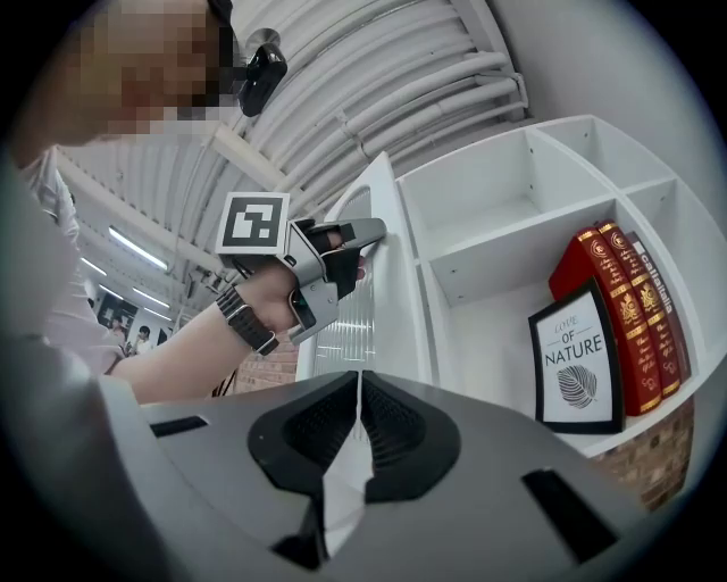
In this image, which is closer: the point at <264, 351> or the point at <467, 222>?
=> the point at <264, 351>
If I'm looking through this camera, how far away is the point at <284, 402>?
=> 6.4cm
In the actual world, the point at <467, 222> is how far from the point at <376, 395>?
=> 62.0cm
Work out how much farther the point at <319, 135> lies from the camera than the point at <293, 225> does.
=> 88.5cm
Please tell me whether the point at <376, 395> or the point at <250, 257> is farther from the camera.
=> the point at <250, 257>
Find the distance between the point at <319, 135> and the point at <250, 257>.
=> 146.3cm
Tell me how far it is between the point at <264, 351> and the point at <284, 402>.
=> 11.4cm
